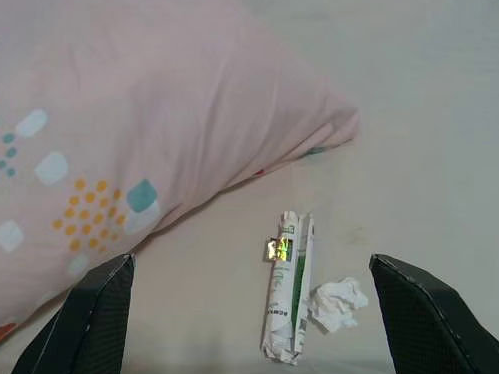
Query: Before I go further, how long is the rolled-up wrapper in cm? Round it. Number only.
Result: 14
Query: Let me know whether the rolled-up wrapper exceeds 8 centimeters in width.
Result: No.
Query: How far away from the viewer does the rolled-up wrapper sit in cm? Round it. Number only.
Result: 34
